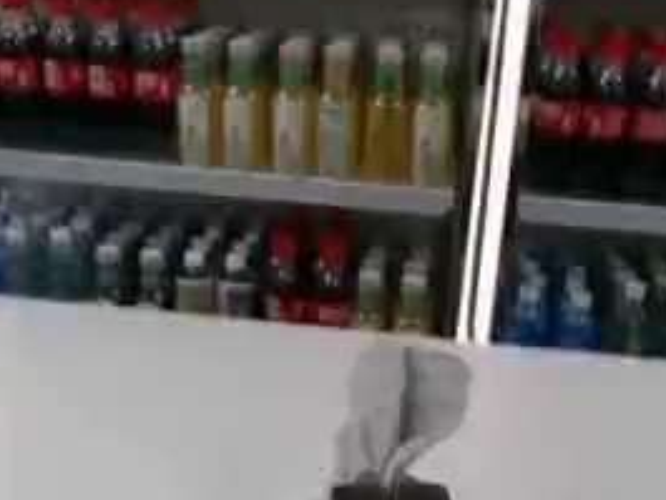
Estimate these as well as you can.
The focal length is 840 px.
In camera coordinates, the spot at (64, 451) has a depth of 40 cm.
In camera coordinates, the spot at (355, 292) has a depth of 136 cm.
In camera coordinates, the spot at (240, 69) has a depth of 129 cm.
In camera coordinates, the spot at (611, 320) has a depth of 129 cm.
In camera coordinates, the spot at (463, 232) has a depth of 121 cm.
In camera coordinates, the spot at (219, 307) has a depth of 137 cm.
